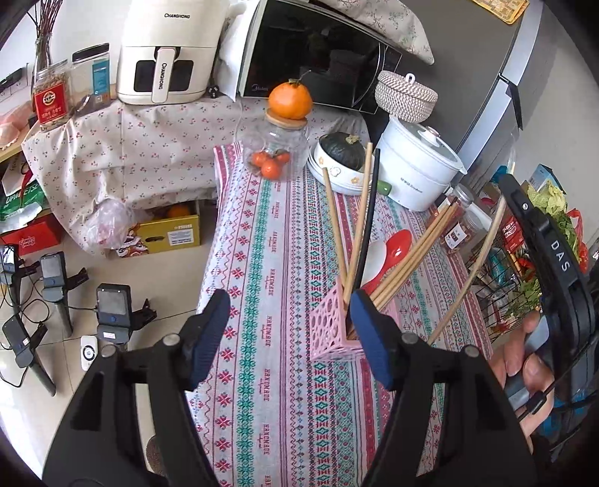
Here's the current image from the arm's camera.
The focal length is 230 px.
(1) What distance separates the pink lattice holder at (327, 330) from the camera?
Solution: 0.228m.
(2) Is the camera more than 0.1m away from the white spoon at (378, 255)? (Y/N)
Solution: Y.
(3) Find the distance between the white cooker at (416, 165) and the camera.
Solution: 0.447m.
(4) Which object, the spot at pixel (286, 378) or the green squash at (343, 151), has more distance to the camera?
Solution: The green squash at (343, 151).
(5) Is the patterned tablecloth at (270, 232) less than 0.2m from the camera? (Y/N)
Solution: N.
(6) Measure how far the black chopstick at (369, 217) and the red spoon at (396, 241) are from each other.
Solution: 0.069m.
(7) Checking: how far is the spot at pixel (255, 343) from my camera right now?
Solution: 0.259m.
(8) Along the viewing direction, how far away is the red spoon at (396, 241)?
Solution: 0.228m.
